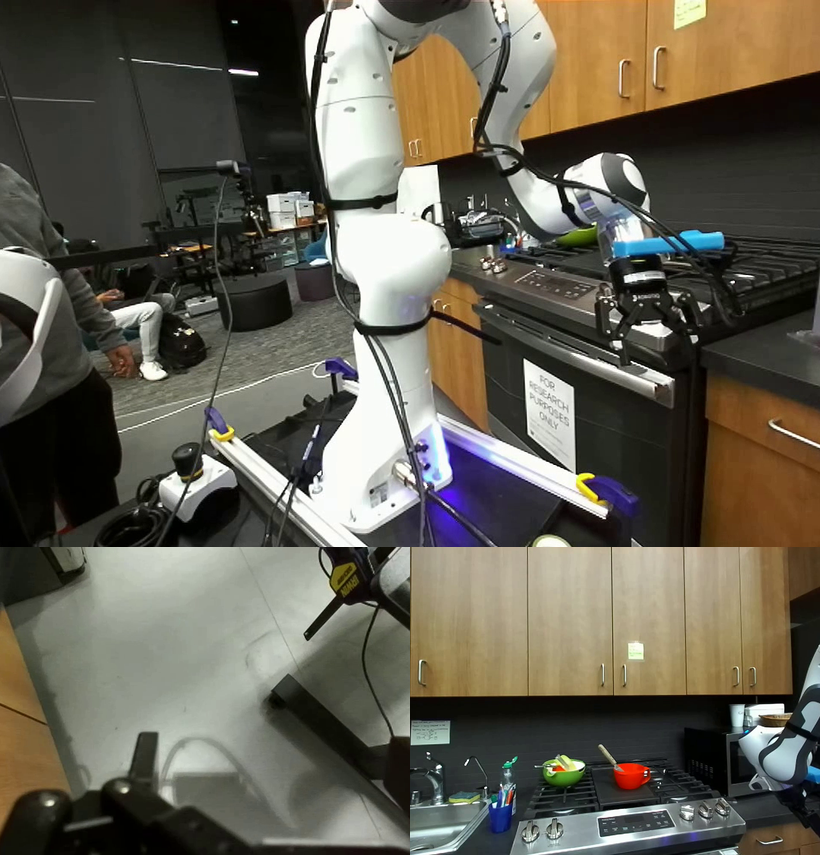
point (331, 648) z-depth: 1.207 m
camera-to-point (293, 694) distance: 1.089 m
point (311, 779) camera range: 1.132 m
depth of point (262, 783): 1.125 m
